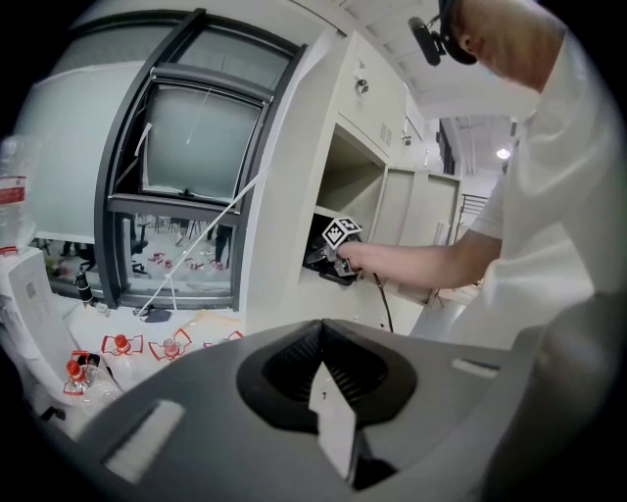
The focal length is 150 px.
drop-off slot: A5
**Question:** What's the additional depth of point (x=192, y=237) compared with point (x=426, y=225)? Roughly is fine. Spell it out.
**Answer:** four hundred eighty-two millimetres

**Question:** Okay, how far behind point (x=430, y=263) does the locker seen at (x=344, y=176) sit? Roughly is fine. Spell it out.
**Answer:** three hundred forty-two millimetres

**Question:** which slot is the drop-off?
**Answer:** A5

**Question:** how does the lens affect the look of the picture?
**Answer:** fisheye distortion with dark, rounded corners

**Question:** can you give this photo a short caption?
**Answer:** person reaching into an open locker

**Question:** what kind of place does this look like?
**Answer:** an indoor room, maybe an office or lab

